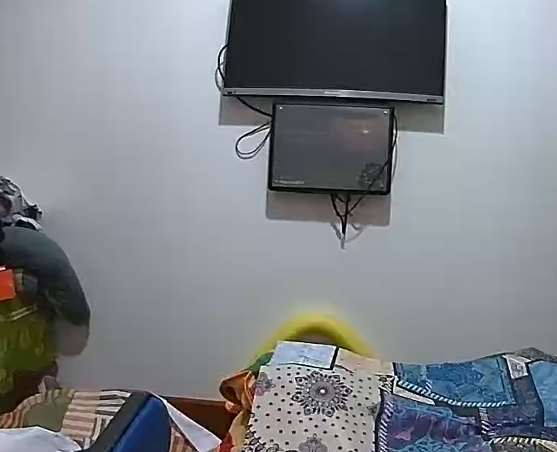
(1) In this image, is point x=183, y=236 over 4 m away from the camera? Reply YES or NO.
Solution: NO
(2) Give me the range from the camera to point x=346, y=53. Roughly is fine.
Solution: Roughly 1.6 m
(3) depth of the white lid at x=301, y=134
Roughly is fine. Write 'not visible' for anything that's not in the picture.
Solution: not visible
